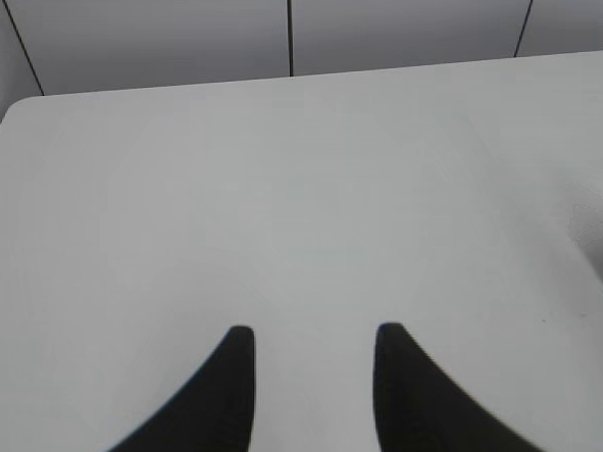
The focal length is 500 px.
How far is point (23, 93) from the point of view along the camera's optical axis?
2.343 ft

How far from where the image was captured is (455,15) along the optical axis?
2.465 feet

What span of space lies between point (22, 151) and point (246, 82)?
297mm

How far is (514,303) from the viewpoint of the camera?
435 millimetres

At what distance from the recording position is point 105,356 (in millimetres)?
407

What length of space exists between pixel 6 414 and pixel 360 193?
0.37 m

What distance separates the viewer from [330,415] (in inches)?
14.55

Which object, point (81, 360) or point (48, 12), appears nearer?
point (81, 360)

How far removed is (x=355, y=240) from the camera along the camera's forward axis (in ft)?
1.61

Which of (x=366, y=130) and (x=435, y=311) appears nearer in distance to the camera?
(x=435, y=311)

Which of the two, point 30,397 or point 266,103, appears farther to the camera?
point 266,103

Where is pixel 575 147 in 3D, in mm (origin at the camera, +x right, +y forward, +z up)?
(322, 590, 92)

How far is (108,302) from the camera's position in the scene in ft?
1.46

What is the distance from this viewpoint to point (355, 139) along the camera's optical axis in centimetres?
60.5

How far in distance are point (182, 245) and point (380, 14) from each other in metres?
0.47

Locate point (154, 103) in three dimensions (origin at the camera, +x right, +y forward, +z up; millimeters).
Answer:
(-195, 668, 163)

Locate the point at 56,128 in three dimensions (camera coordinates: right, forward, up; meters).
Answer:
(-0.305, 0.629, 0.122)

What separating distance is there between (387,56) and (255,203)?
39.5cm

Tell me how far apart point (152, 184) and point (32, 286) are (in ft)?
0.52

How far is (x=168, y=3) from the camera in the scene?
0.69m

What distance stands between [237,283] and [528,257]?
0.888 feet
